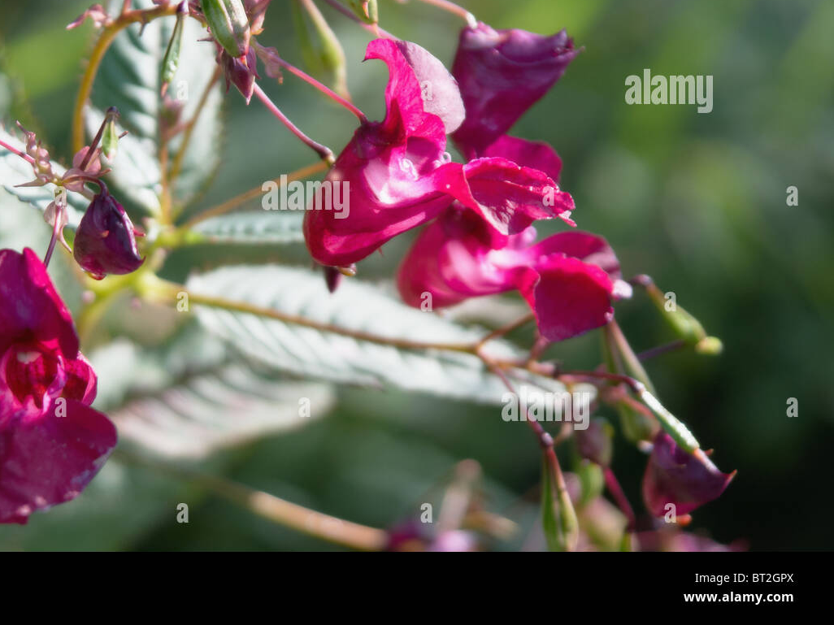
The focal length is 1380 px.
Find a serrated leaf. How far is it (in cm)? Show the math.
Location: (347, 348)
Endpoints: (188, 291), (562, 389)
Apparent span = sqrt((562 - 188)^2 + (389 - 291)^2) = 387 px
Physical span ≈ 6.0 cm
Depth = focal length * physical span / apparent span = 1380 * 6.0 / 387 = 21.4 cm
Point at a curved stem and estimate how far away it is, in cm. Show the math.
Location: (253, 193)
Endpoints: (182, 225), (326, 162)
Apparent span = sqrt((326 - 182)^2 + (225 - 162)^2) = 157 px
Physical span ≈ 2.3 cm
Depth = focal length * physical span / apparent span = 1380 * 2.3 / 157 = 20.2 cm
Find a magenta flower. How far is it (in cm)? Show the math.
Location: (20, 395)
Endpoints: (6, 249), (20, 522)
Apparent span = sqrt((20 - 6)^2 + (522 - 249)^2) = 273 px
Physical span ≈ 3.4 cm
Depth = focal length * physical span / apparent span = 1380 * 3.4 / 273 = 17.2 cm
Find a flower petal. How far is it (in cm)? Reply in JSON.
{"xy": [14, 457], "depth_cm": 17.1}
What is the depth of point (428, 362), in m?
0.212
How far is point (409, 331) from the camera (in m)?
0.217
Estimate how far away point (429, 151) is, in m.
0.181
